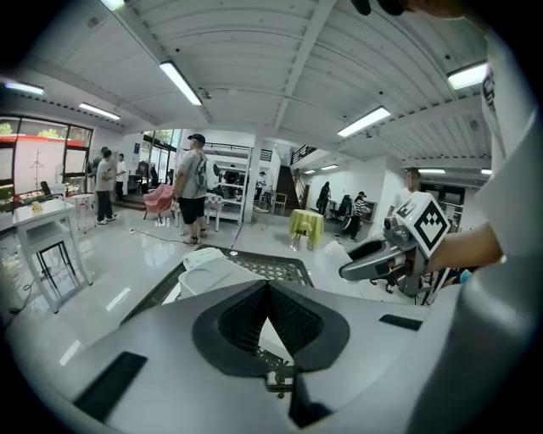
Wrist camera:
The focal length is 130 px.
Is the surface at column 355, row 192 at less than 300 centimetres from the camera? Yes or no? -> no
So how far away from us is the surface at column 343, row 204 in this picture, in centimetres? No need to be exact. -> 443 centimetres
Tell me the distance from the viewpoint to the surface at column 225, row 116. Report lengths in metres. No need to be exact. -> 2.84 metres
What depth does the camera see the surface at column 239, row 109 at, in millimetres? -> 2501 millimetres
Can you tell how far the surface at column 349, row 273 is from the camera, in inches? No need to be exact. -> 7 inches
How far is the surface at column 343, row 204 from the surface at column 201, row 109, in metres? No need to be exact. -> 5.34 metres
